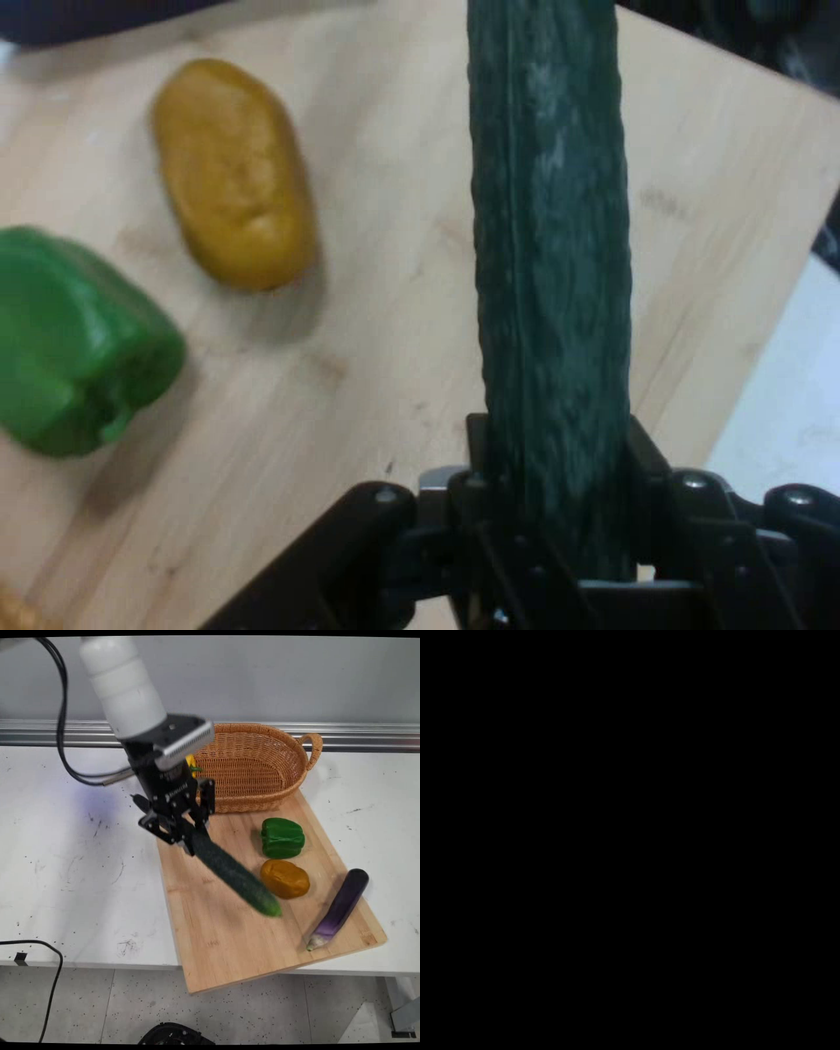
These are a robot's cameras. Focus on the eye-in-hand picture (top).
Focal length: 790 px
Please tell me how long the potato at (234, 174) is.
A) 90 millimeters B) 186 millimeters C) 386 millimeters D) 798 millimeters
A) 90 millimeters
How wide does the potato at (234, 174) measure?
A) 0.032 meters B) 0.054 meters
B) 0.054 meters
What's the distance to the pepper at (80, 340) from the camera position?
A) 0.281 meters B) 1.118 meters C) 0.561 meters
A) 0.281 meters
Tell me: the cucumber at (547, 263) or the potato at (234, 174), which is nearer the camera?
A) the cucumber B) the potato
A) the cucumber
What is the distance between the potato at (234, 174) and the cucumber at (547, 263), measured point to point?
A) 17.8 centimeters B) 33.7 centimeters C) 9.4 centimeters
A) 17.8 centimeters
